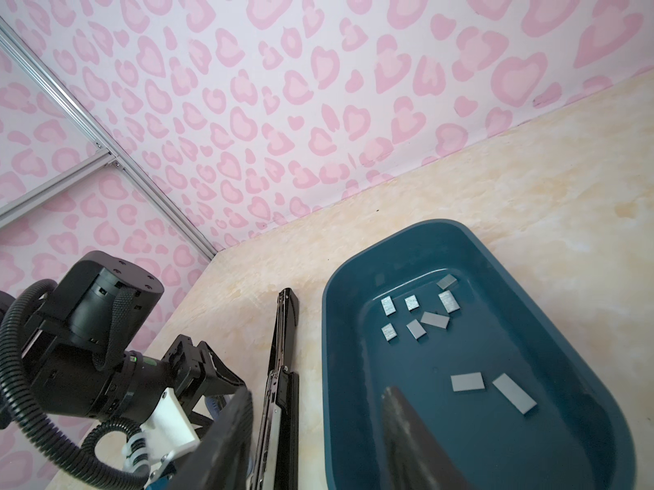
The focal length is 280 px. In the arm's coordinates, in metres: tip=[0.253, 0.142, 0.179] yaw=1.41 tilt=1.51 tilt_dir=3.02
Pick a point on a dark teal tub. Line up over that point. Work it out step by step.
Dark teal tub: pixel (563, 446)
Going straight down, the gripper lands: below the picture
Error right in the picture ≈ 0.076 m
Error up in the picture ≈ 0.029 m
Picture right, in the arm's axes = (cos(yaw), sin(yaw)) = (cos(1.41), sin(1.41)) = (0.160, 0.987)
Picture up, in the arm's axes = (-sin(yaw), cos(yaw)) = (-0.987, 0.160)
Move = error right × picture right + error up × picture up = 0.076 × (0.160, 0.987) + 0.029 × (-0.987, 0.160) = (-0.016, 0.080) m
Goal = tip + move = (0.253, 0.142) + (-0.016, 0.080) = (0.237, 0.222) m
Length of the move = √((-0.016)² + 0.080²) = 0.082 m
Lined up already (within 0.02 m)? 0.082 ≥ 0.02, so no
